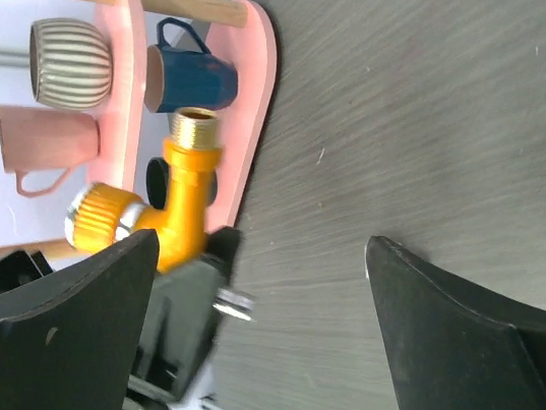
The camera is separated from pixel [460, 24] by 315 millimetres.
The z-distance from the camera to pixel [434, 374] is 92 millimetres.
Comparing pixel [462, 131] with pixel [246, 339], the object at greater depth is pixel [246, 339].
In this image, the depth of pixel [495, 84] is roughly 298 millimetres.
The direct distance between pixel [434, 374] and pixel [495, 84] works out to 277 millimetres.
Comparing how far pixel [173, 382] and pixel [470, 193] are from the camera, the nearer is pixel [173, 382].
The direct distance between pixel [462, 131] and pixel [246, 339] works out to 469 millimetres.
